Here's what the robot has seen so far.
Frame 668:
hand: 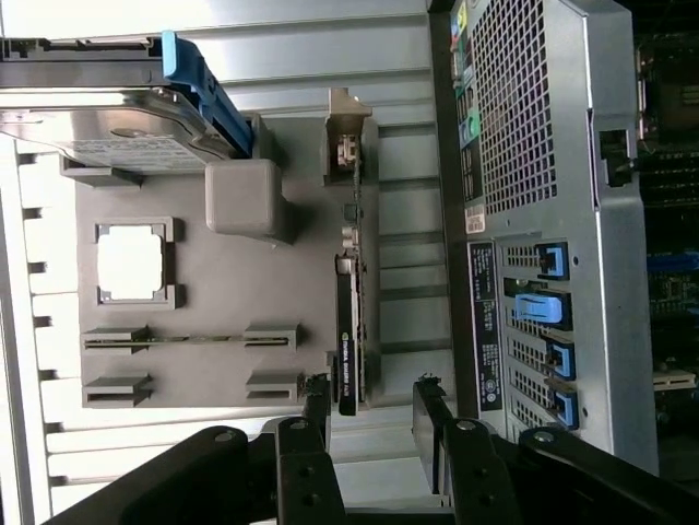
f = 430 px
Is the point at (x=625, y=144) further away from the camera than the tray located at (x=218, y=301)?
no
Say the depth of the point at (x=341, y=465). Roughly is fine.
~321 millimetres
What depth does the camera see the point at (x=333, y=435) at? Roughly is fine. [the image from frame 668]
~321 millimetres
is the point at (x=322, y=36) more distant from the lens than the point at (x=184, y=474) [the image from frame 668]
yes
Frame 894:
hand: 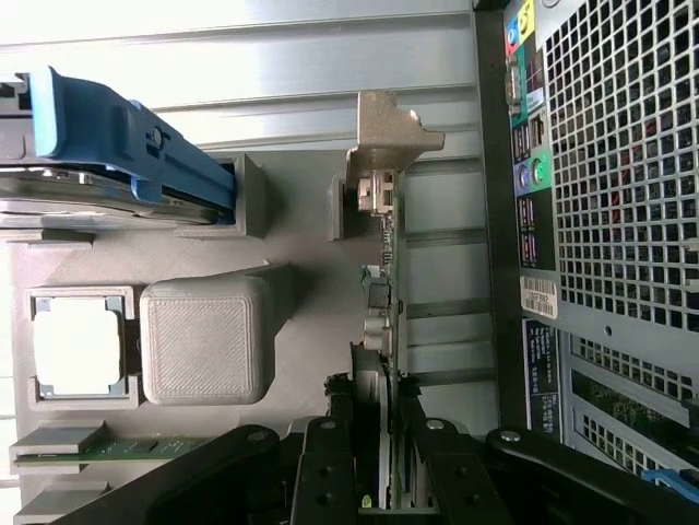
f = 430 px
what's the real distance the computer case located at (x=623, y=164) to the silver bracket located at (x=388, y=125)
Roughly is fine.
~82 millimetres
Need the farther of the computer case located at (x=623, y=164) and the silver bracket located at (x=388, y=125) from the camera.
the computer case
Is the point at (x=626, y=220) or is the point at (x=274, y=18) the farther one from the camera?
the point at (x=274, y=18)
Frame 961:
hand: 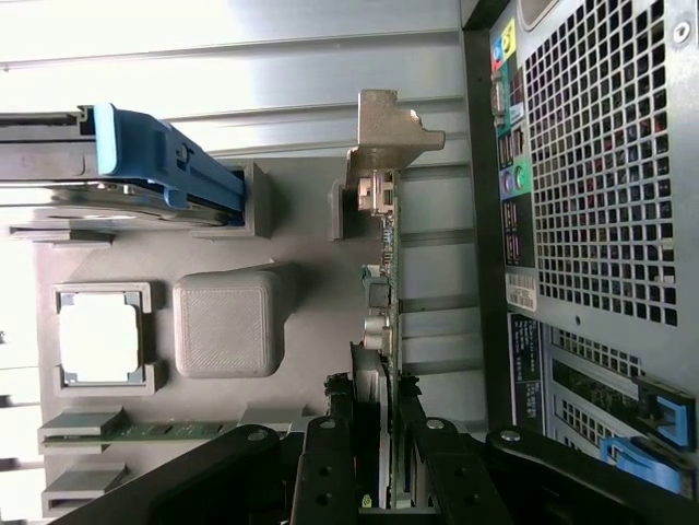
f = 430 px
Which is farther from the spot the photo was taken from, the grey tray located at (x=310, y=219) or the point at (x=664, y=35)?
the grey tray located at (x=310, y=219)
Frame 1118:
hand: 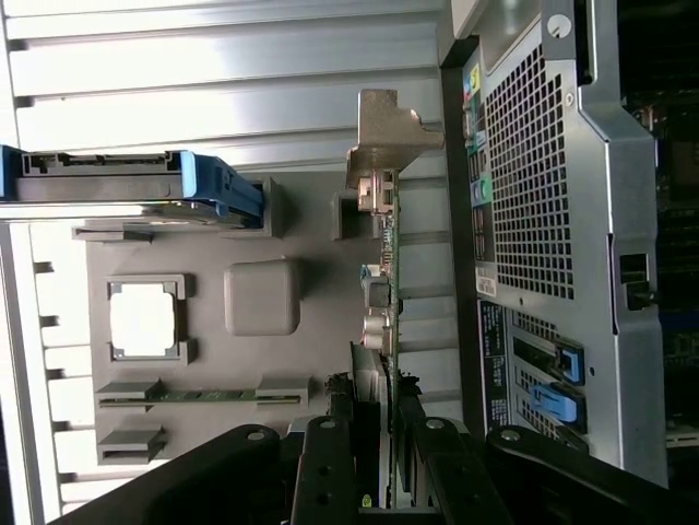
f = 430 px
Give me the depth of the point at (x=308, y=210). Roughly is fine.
~310 millimetres
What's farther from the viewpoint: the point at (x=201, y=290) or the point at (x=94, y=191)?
the point at (x=201, y=290)
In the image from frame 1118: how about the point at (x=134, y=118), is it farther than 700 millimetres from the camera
no
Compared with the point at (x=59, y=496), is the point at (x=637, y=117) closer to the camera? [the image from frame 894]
yes
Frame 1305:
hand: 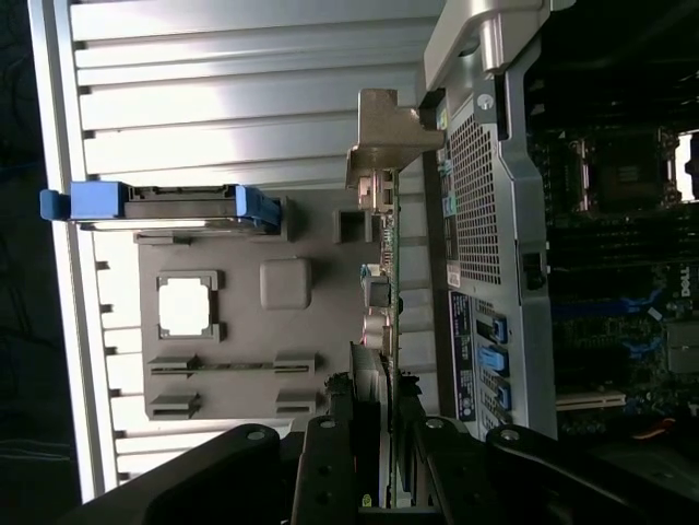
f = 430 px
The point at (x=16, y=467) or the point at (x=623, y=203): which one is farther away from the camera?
the point at (x=16, y=467)
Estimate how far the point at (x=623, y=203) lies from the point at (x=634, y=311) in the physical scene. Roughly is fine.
~96 millimetres
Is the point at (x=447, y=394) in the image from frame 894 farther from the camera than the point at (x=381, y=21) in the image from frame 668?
no
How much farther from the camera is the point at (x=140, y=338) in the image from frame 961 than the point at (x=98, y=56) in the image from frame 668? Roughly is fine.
84 millimetres
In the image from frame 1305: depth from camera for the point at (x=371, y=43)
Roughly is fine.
~386 millimetres
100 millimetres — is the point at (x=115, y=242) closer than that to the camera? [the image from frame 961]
no
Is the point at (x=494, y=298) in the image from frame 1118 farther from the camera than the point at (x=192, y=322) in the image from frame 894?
yes
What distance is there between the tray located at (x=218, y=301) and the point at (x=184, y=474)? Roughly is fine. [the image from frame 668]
~234 millimetres
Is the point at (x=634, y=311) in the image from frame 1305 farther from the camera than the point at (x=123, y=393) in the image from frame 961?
yes
